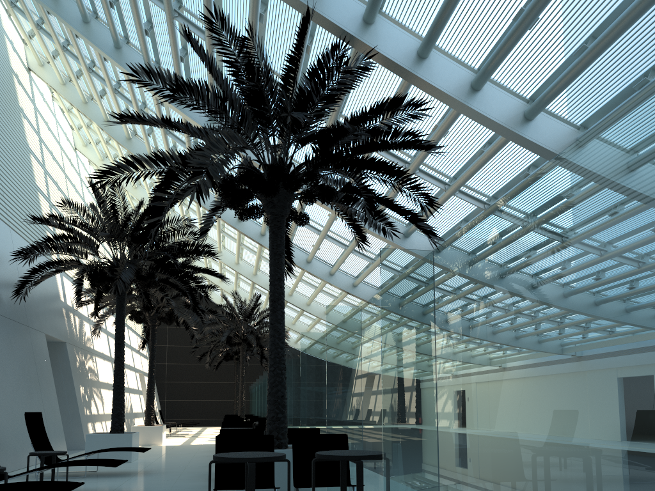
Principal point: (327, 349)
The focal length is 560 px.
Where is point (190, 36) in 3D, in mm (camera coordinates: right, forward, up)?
(-1897, 7747, 4352)

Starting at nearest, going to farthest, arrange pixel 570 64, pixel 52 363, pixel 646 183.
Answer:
pixel 646 183 < pixel 570 64 < pixel 52 363

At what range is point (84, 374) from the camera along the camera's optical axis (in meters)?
18.1

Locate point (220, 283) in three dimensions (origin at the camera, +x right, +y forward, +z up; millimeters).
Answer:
(-6132, 31918, 3762)

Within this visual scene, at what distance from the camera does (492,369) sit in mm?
3956

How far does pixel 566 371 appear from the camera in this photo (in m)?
3.09

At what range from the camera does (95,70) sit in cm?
1726

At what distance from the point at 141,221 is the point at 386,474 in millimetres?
10734

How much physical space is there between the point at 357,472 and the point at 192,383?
33817 mm

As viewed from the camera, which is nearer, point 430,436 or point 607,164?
point 607,164

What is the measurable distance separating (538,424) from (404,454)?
1718 mm

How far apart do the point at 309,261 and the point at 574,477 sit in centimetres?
1771

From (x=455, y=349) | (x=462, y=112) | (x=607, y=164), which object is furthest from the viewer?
(x=462, y=112)

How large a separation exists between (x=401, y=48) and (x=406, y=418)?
6280 mm

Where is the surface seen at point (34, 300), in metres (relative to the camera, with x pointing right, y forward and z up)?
(-7.61, 14.48, 1.27)

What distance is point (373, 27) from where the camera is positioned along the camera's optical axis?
841cm

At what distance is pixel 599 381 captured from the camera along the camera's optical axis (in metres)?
2.82

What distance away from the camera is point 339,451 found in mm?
5632

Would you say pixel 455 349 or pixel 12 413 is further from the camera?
pixel 12 413

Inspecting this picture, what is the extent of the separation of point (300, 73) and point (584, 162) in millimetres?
9412

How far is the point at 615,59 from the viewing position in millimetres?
26686

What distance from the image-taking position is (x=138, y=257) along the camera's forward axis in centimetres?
1506
